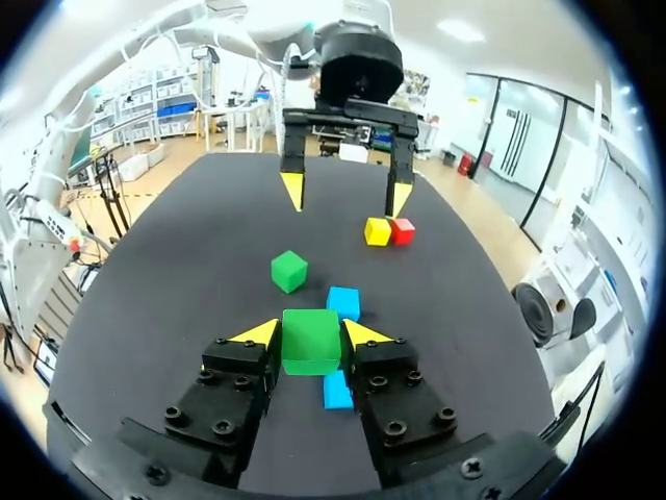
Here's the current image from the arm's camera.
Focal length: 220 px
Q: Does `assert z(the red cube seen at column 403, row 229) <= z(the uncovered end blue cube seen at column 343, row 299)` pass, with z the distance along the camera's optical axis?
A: No.
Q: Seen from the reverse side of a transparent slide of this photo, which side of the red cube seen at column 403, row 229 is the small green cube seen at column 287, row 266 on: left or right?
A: Right.
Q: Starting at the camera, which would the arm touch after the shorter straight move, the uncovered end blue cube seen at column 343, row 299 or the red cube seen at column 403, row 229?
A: The uncovered end blue cube.
